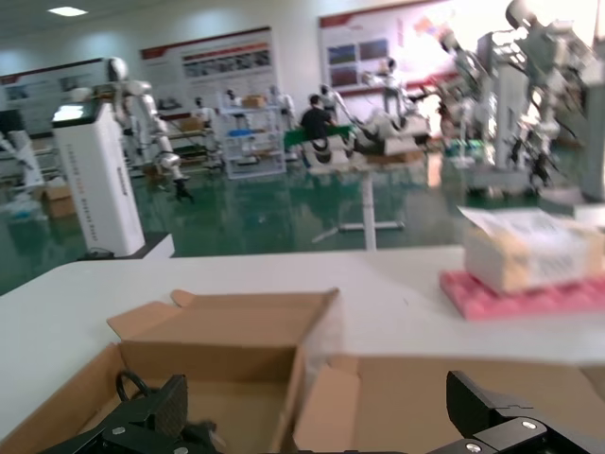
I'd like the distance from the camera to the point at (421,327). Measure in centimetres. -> Its depth is about 50.3 cm.
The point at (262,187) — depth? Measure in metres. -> Depth: 5.154 m.
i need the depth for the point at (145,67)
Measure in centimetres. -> About 597.3 cm from the camera.
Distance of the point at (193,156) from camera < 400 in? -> Yes.
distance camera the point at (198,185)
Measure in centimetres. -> It's about 541.9 cm away.
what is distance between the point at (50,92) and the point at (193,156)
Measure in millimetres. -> Approximately 2488 mm.
